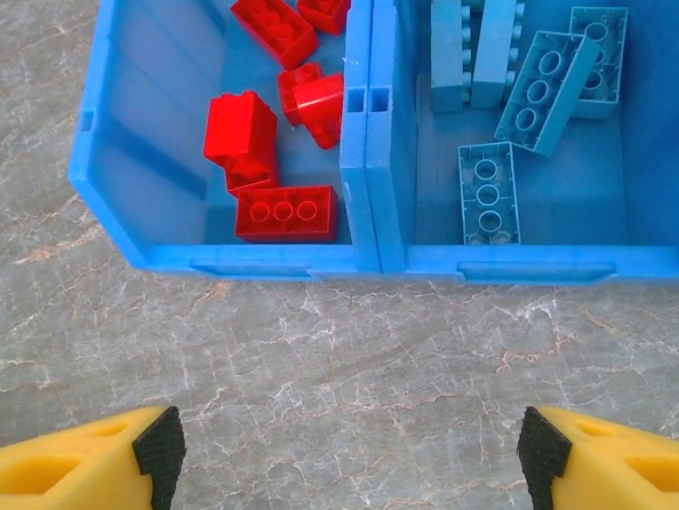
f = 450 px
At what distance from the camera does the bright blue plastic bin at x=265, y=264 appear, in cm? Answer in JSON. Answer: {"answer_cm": 25.4}
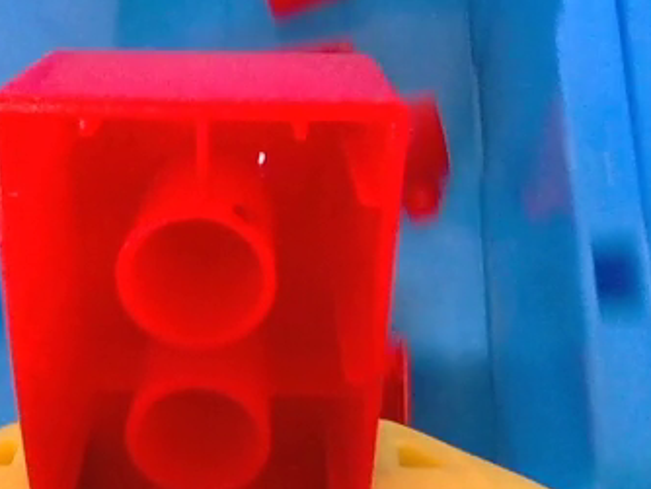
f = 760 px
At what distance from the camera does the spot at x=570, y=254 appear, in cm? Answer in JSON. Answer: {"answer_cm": 14.1}
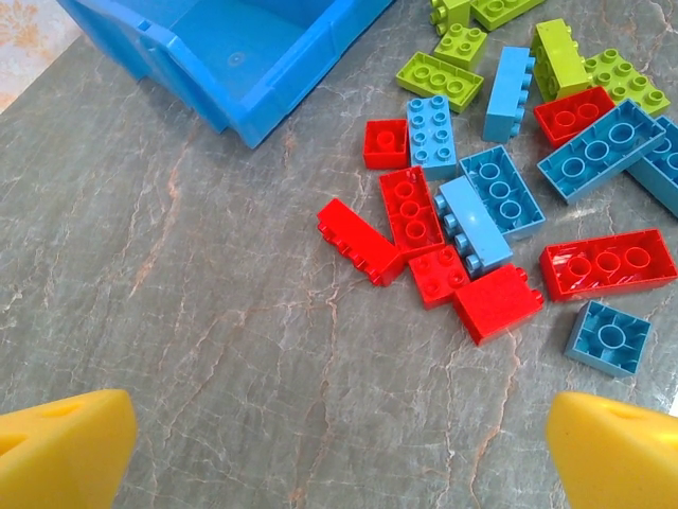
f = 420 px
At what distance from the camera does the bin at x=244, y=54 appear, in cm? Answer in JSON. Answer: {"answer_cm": 41.4}
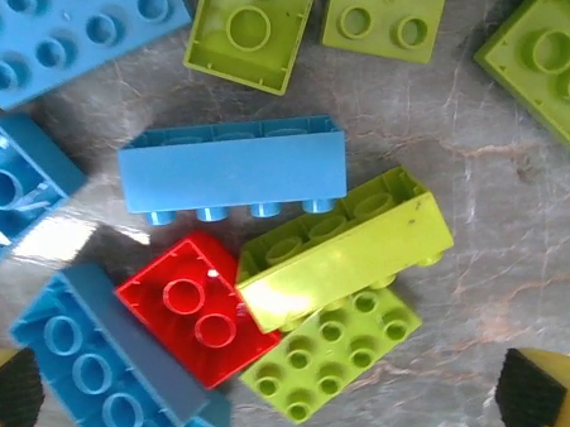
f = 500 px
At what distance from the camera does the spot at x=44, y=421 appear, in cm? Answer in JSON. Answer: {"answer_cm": 20.3}
